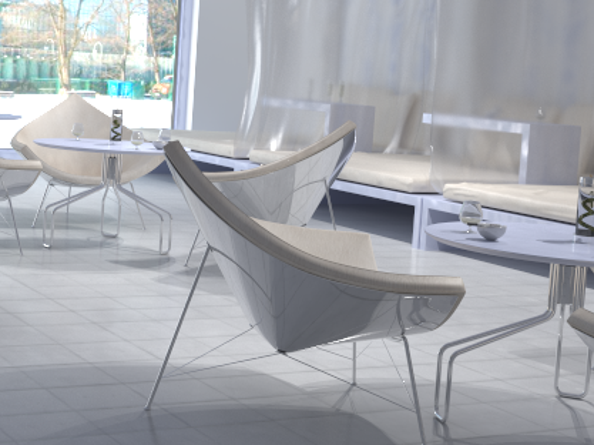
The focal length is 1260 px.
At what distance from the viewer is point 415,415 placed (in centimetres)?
372

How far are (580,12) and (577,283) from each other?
176 inches

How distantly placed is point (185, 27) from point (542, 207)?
6264 mm

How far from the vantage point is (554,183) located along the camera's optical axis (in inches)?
310

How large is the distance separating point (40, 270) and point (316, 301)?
273 cm

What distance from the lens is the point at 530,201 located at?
6622 millimetres

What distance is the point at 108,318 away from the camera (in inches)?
187

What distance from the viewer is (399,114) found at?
9.93 metres

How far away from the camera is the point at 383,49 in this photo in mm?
9715

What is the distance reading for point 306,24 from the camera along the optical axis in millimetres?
9362

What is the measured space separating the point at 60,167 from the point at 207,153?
2450mm

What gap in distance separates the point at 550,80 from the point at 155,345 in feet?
13.5

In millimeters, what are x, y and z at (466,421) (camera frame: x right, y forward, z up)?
(483, 3711, -568)

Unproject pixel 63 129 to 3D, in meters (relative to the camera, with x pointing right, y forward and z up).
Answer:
(-1.43, 7.63, 0.57)

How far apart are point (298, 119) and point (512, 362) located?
16.8ft

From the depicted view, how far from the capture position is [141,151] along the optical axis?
6.18 meters

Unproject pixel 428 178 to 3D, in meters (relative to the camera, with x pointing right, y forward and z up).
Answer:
(0.77, 7.53, 0.26)

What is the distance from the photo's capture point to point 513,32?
24.7ft
